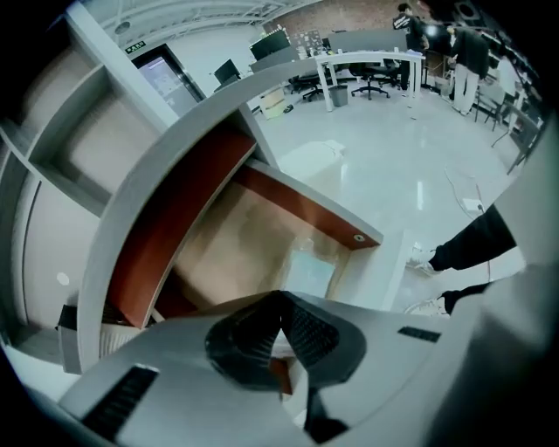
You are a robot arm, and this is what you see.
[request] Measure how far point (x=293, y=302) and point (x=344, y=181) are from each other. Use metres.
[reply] ~0.921 m
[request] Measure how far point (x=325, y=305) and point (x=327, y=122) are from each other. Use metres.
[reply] ~1.899 m
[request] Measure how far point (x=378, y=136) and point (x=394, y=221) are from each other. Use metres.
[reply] ~0.916 m
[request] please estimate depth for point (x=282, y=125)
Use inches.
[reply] That's 70.6 in.
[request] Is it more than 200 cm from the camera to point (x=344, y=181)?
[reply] Nope.
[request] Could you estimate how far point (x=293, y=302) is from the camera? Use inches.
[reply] I'd say 3.5 in.
